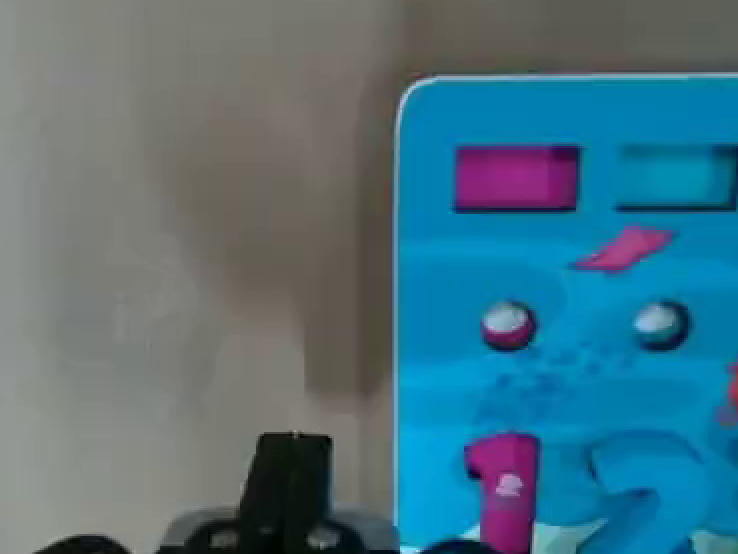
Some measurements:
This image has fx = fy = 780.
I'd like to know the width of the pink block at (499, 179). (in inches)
0.5

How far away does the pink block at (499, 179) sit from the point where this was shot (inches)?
6.2

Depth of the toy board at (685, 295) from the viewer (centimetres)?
16.5

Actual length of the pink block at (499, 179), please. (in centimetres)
2.4

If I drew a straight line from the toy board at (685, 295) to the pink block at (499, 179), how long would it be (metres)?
0.048

